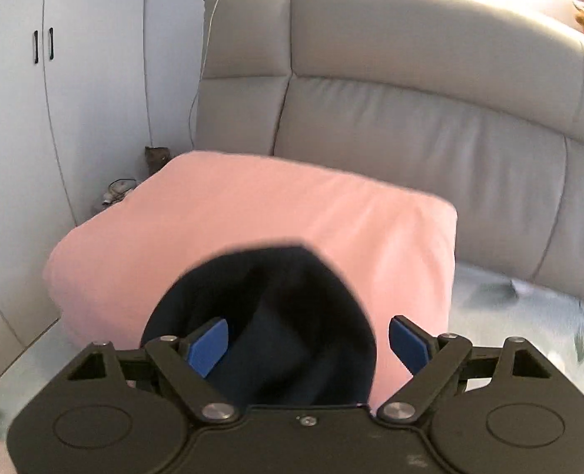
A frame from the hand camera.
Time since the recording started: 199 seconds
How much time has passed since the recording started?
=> 199 seconds have passed since the recording started.
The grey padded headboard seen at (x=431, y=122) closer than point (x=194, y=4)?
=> Yes
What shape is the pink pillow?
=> Rectangular with rounded corners
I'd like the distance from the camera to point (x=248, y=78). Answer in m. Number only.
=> 0.717
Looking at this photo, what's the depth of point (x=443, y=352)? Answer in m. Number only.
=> 0.076
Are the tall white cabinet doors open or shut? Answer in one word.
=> Shut
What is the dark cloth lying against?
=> The dark cloth is lying against the pink pillow.
